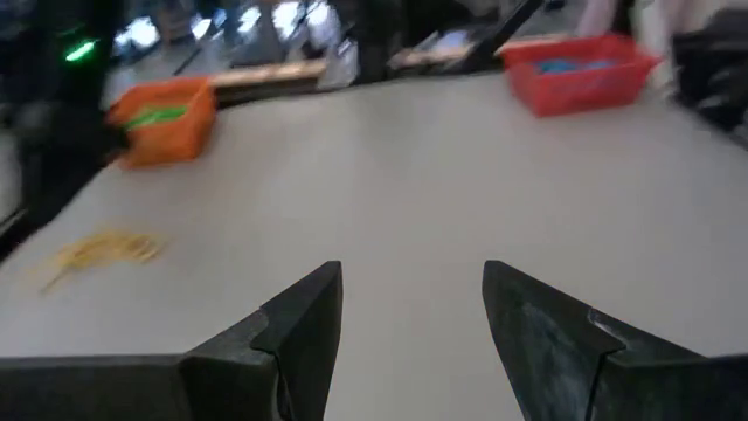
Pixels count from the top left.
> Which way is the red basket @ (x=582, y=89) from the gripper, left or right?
right
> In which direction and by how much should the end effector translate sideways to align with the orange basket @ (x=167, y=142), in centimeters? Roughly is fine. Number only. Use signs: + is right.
-26
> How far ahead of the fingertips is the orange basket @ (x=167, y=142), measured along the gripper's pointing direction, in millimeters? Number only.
346
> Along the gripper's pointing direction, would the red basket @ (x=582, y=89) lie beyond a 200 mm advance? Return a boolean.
true
